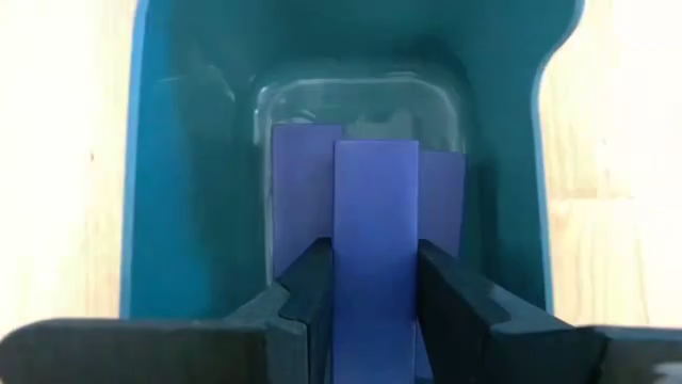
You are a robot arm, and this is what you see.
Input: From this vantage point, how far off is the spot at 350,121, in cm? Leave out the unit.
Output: 14.1
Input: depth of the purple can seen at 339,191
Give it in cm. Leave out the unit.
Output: not in view
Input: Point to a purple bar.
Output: 375,213
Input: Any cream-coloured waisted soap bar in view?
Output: no
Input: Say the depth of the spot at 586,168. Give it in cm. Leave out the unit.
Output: 14.7
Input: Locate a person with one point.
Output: not in the image
